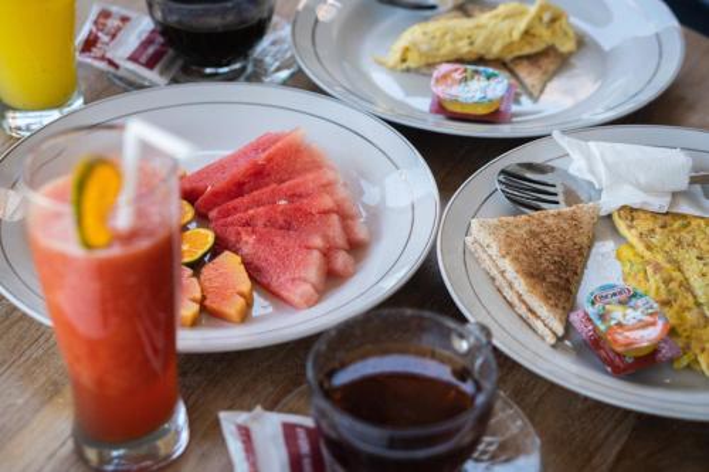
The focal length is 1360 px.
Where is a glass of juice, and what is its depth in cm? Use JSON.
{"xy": [112, 298], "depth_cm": 56.3}
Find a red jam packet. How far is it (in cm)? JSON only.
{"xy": [618, 359], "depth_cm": 66.9}
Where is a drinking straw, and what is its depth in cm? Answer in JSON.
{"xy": [134, 160], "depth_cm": 52.8}
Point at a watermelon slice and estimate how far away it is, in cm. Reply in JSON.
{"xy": [298, 218], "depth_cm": 76.8}
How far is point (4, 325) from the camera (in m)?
0.706
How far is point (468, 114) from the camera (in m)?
0.874
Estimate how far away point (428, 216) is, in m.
0.753
